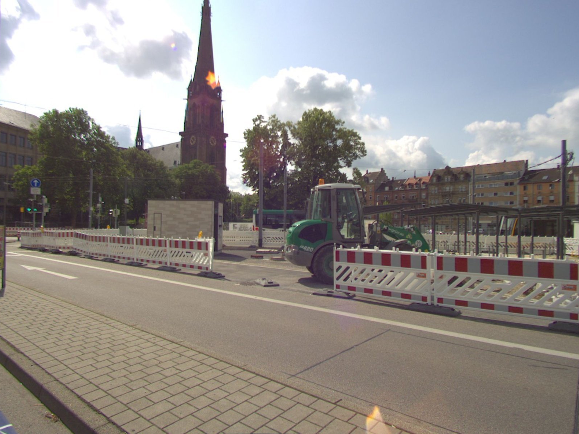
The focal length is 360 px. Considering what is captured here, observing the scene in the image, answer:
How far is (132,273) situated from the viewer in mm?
11101

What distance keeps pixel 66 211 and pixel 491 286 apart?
73.3 meters

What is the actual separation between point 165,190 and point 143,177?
5.00m

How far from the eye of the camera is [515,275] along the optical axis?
6370 mm

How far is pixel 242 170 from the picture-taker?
58012 millimetres

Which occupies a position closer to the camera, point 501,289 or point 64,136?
point 501,289

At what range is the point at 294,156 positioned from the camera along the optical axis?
65173 mm

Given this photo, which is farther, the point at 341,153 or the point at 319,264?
the point at 341,153

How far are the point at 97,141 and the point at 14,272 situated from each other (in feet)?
186

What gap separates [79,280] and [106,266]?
4339 millimetres

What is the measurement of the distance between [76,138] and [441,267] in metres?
68.3

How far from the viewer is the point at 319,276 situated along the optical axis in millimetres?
10884

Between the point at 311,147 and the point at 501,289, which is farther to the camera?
the point at 311,147

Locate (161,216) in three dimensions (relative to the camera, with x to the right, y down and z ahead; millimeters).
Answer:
(-7028, -55, 19390)

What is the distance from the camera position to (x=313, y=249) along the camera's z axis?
32.5 ft

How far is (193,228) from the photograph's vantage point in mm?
19318

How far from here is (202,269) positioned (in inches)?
439

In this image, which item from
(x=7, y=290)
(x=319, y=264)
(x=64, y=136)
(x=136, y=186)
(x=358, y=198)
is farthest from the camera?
(x=136, y=186)

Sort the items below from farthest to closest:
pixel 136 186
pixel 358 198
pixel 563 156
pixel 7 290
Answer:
pixel 136 186, pixel 563 156, pixel 358 198, pixel 7 290

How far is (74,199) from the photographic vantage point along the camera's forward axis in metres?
65.3

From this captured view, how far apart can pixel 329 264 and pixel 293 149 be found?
160ft

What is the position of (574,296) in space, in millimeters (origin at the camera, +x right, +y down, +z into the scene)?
(5993, 1643, 8137)

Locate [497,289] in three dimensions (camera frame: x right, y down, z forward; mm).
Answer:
(5741, 1967, 10516)
